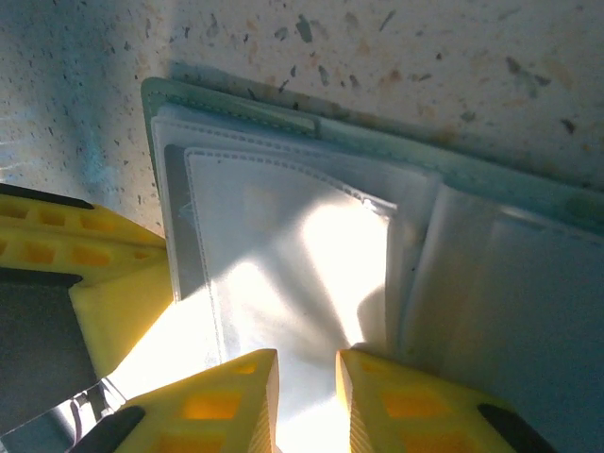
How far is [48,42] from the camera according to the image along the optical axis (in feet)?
0.461

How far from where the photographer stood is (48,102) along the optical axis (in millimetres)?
161

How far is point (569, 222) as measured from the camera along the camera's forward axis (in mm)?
53

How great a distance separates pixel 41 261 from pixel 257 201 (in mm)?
66

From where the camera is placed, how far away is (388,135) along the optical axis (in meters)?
0.067

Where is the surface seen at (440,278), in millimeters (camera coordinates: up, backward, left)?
(-9, -66, -24)

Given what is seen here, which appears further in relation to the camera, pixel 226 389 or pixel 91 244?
pixel 91 244

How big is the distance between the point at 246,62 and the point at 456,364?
0.254ft

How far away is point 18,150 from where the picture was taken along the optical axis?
0.215 metres

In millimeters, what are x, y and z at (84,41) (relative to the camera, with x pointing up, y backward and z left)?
(64, -124, 74)

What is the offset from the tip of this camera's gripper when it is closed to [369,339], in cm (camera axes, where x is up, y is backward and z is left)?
(1.0, 1.0, -1.3)

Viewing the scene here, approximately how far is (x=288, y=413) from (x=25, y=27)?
18.0cm

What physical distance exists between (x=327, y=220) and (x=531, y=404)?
1.96 inches

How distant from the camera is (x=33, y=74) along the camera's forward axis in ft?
0.526

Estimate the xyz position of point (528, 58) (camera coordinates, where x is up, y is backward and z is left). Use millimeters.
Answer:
(24, -51, -31)

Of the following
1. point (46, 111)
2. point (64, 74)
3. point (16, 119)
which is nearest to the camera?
point (64, 74)

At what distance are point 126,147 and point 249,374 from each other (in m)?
0.097

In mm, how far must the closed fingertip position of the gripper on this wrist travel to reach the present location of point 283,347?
13

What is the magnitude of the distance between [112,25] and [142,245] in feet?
0.221

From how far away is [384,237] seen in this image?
0.228 feet

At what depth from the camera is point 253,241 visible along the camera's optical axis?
9.1 centimetres

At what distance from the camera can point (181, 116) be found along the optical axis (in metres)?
0.084

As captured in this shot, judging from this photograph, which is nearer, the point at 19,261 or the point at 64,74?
the point at 19,261

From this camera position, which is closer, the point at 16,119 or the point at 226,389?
the point at 226,389

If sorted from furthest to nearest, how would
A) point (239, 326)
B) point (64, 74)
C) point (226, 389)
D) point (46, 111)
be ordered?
point (46, 111) > point (64, 74) > point (239, 326) > point (226, 389)

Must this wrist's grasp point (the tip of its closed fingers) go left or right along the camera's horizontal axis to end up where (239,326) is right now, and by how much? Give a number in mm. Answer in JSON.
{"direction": "left", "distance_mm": 21}

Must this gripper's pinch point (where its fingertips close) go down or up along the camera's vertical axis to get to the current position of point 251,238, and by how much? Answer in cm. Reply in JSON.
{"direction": "up", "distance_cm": 3.3}
